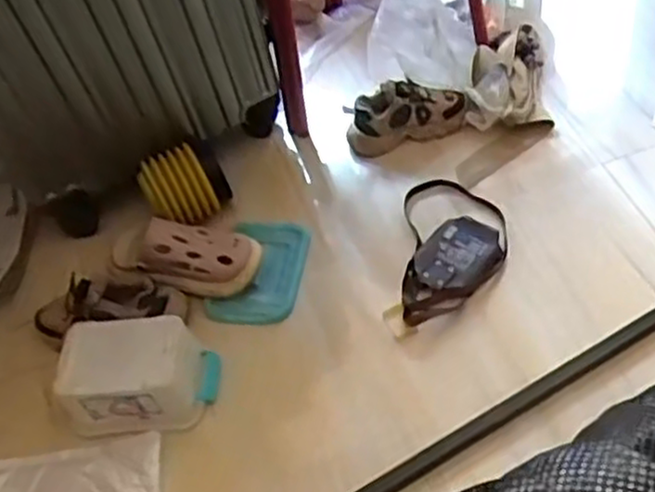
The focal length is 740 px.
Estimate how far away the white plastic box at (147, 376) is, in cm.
93.9
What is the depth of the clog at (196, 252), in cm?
106.3
